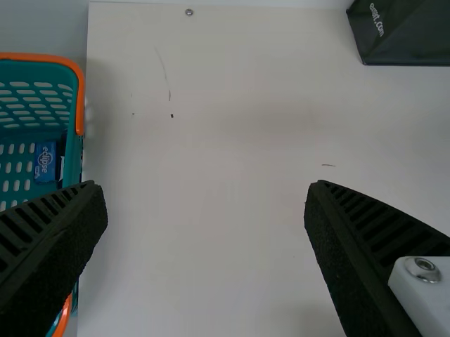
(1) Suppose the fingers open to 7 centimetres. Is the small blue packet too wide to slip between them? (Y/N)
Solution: N.
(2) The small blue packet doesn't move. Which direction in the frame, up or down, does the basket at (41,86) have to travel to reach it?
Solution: down
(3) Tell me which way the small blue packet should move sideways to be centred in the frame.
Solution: right
